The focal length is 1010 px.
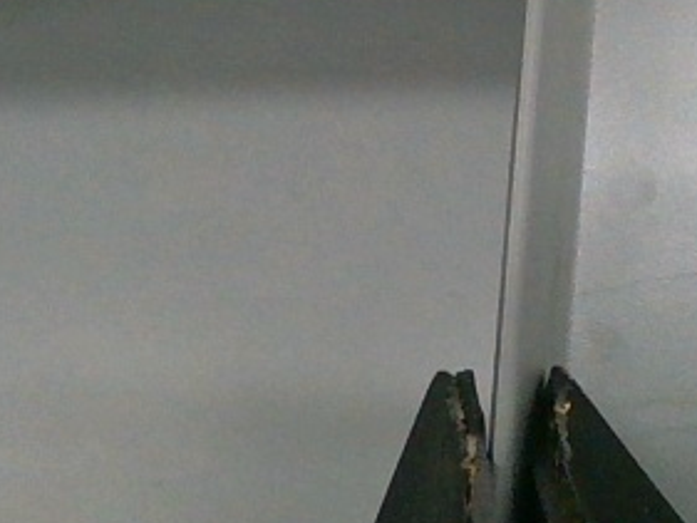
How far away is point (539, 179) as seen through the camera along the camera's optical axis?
10.9 cm

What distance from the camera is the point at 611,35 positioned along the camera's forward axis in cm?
11.0

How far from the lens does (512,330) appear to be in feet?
0.301

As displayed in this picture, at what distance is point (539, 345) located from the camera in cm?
9.4

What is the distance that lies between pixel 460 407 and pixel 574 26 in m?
0.048

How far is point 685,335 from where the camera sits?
10.5cm

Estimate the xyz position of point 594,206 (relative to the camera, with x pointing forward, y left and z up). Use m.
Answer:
(0.109, -0.027, 0.006)

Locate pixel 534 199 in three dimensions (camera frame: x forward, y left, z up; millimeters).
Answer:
(109, -20, 7)

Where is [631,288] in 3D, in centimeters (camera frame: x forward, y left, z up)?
(10.6, -3.0, -0.3)

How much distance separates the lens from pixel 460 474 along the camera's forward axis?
81 millimetres

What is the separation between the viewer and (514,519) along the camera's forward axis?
0.087 m

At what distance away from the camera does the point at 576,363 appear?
4.20 inches

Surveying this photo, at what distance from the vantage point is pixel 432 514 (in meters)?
0.077
